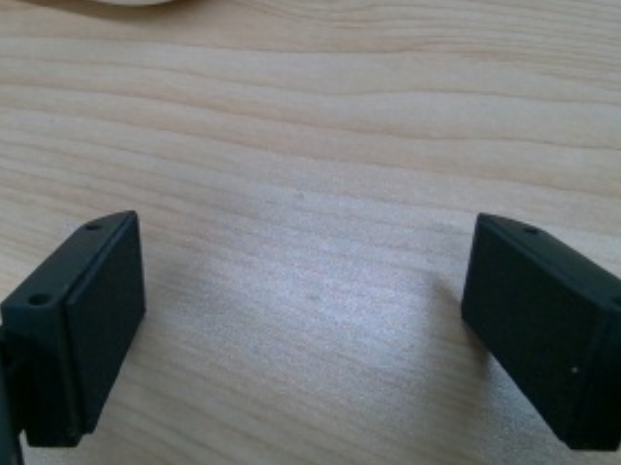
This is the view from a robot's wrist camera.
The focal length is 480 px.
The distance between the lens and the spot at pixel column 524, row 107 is 137 mm.
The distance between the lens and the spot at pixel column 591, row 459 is 90 mm.
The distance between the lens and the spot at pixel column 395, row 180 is 121 mm.
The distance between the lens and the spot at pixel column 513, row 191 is 123 mm.
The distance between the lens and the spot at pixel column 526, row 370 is 78 mm.
